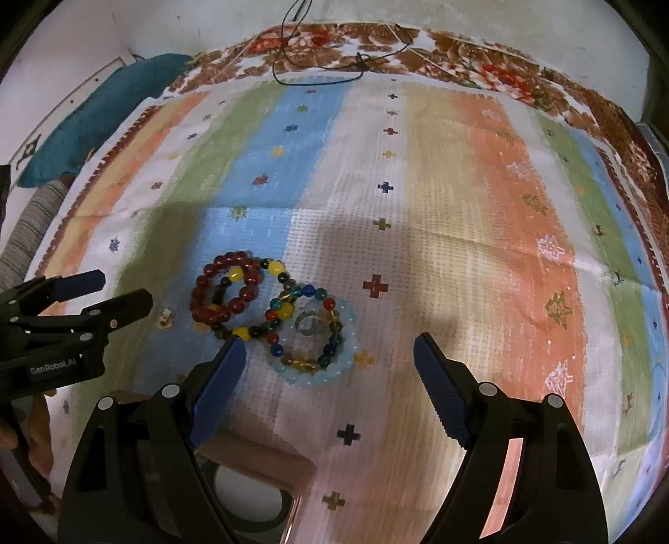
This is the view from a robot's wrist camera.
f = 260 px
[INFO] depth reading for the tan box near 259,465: 10.6 centimetres
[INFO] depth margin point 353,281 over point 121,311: 9.9 centimetres
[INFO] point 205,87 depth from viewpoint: 48.1 centimetres
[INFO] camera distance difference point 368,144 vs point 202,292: 7.6 centimetres
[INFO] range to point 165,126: 40.9 centimetres
